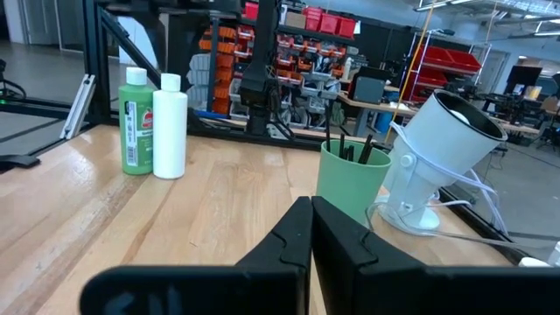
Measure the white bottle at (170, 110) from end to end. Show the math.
Actual size ≈ 16.3 cm
Opposite edges: (170, 73), (170, 178)
Apparent size = 178 - 73 = 105 px
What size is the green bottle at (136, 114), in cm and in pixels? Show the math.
Actual size ≈ 16.1 cm
Opposite edges: (136, 67), (136, 174)
Apparent size = 174 - 67 = 107 px
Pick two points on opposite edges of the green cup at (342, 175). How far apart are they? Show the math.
Actual size ≈ 7.3 cm
Opposite edges: (319, 166), (378, 190)
Apparent size = √((378 - 319)² + (190 - 166)²) = 64 px
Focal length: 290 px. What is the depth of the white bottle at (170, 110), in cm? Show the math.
Depth = focal length × actual size / apparent size = 290 × 16.3 / 105 = 45.0 cm
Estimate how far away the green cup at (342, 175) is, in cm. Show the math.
Depth = focal length × actual size / apparent size = 290 × 7.3 / 64 = 33.1 cm
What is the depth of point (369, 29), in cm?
450.2
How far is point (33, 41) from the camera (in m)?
4.50
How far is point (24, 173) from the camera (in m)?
0.41
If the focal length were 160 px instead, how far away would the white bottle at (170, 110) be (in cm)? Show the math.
Depth = focal length × actual size / apparent size = 160 × 16.3 / 105 = 24.8 cm
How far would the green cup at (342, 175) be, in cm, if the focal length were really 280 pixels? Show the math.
Depth = focal length × actual size / apparent size = 280 × 7.3 / 64 = 31.9 cm
